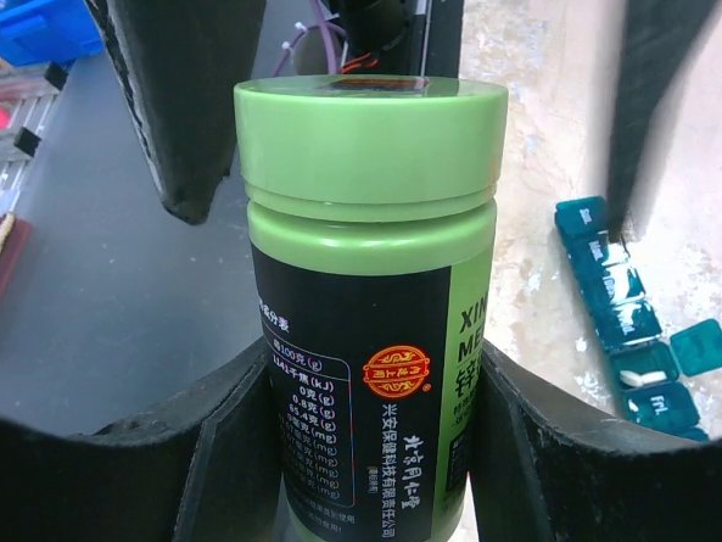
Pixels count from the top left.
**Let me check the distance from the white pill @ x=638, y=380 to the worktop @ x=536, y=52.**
approx. 31.8 cm

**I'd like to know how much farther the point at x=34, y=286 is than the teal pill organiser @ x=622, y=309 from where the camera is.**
approx. 22.5 cm

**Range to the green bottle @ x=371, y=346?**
approx. 8.5 cm

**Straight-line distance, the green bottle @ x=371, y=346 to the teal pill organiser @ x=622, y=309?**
approx. 29.6 cm

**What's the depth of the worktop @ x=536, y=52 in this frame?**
approx. 45.4 cm

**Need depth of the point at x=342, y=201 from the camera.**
approx. 7.4 cm

